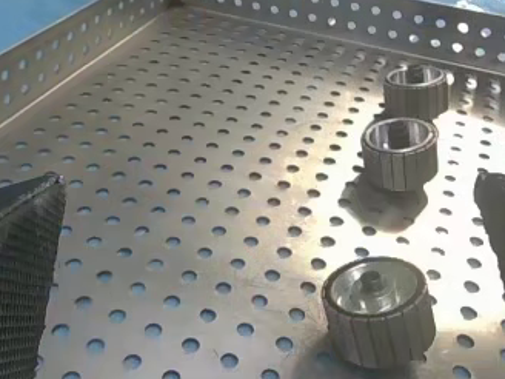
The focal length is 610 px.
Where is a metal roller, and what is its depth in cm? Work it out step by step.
Position in the image: (376, 299)
Edges: (367, 259), (391, 367)
Apparent span = sqrt((391 - 367)^2 + (367 - 259)^2) = 111 px
Real span ≈ 3.7 cm
Distance from the camera = focal length * real span / apparent span = 610 * 3.7 / 111 = 20.3 cm
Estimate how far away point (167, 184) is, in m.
0.288
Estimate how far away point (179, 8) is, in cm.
47.4
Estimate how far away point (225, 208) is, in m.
0.274
